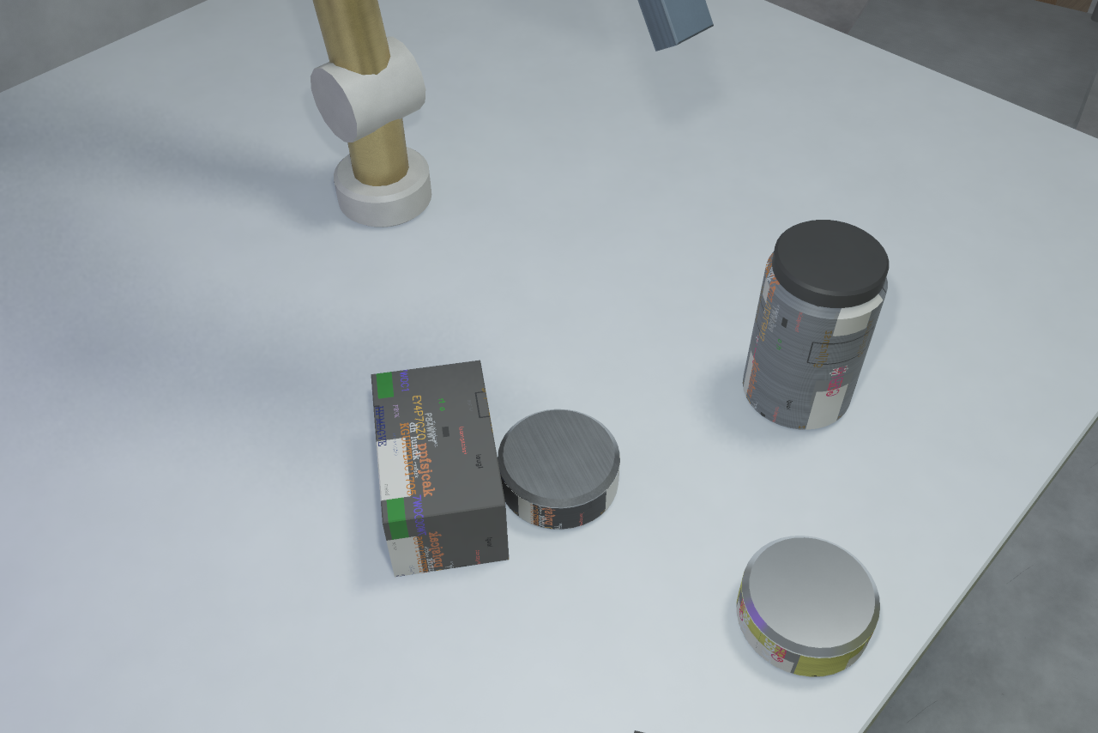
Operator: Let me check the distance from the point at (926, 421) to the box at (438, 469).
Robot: 37.1cm or so.
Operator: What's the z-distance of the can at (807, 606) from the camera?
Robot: The depth is 63.4cm.
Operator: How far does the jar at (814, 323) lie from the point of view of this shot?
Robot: The jar at (814, 323) sits about 68.2cm away.
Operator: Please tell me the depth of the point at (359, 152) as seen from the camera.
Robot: Close to 88.6cm.
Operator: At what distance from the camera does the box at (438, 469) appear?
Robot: Maybe 66.7cm.
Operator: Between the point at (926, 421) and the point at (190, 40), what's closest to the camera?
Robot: That's the point at (926, 421).
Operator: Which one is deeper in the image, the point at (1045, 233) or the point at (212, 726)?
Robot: My answer is the point at (1045, 233).
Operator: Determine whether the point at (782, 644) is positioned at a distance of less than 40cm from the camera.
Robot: No
